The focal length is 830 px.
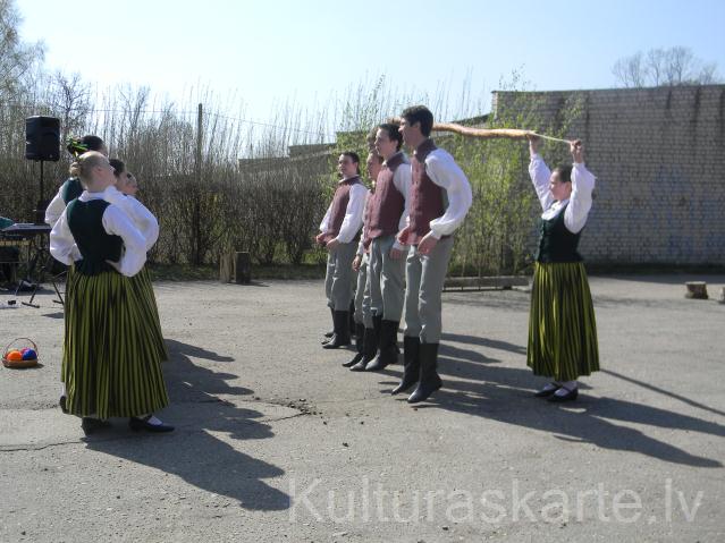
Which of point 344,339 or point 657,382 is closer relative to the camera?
point 657,382

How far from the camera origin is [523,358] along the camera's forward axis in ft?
26.9

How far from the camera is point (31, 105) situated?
16.5 m

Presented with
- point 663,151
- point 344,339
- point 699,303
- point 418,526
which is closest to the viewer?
point 418,526

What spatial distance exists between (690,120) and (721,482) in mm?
17395

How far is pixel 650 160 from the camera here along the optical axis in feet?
65.5

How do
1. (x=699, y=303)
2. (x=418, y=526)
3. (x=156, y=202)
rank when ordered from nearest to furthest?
(x=418, y=526)
(x=699, y=303)
(x=156, y=202)

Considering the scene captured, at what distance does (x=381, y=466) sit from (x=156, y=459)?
1.29m

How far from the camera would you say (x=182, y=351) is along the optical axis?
812 centimetres

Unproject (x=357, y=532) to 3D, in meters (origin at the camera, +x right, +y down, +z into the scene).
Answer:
(-0.02, 1.18, 3.75)

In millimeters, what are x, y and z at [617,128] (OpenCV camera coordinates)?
(6093, -3412, 19766)

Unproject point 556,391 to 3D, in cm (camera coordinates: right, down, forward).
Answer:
(149, 92, 636)

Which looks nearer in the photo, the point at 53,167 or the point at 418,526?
the point at 418,526

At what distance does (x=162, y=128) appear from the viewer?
55.8 feet

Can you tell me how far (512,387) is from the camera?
6895 millimetres

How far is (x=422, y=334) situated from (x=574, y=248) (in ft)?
4.46

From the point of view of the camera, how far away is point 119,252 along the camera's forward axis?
5.12 metres

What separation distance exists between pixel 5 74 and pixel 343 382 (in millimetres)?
30308

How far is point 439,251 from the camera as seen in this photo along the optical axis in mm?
6223

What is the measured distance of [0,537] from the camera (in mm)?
3619

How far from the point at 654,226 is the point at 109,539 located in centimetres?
1843

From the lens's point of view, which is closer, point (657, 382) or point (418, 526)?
point (418, 526)

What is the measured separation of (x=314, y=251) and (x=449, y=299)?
17.7 feet
